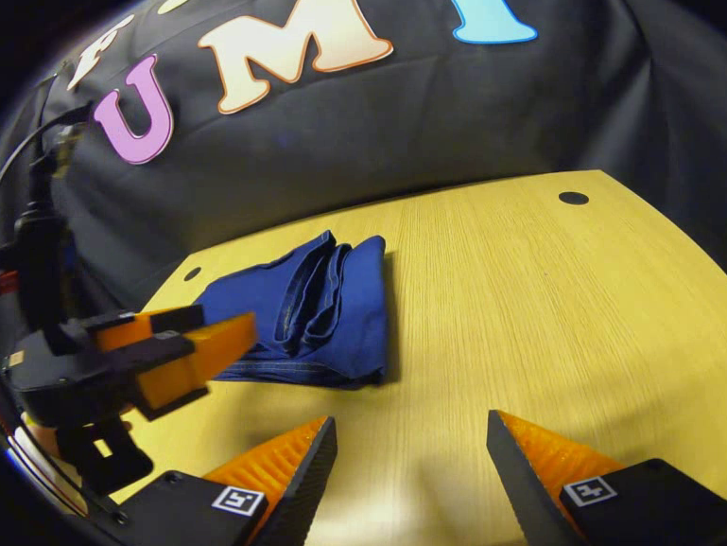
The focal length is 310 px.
Input: How far is the jeans at <302, 318> from the spot at pixel <372, 254>, in cm? No need to be exact.
Output: 13
Input: ok so the spot at pixel <323, 226> and the jeans at <302, 318>, which one is further away from the camera in this shot
Output: spot at pixel <323, 226>
Input: Looking at this photo, is the spot at pixel <414, 128> farther from the camera than the spot at pixel <339, 299>? Return a boolean.
Output: true
Input: How far back from the lens is the spot at pixel <372, 254>, in cm? No need to be exact.
Output: 39
Input: Which of the spot at pixel <410, 438> and the spot at pixel <522, 90> is at the front, depth-wise?
Output: spot at pixel <410, 438>
Input: what is distance between the spot at pixel <603, 166> and the spot at pixel <414, 128>
[cm] No need to be exact.
Output: 44
Input: depth of the spot at pixel <603, 166>
[cm] No need to be exact.
Output: 52
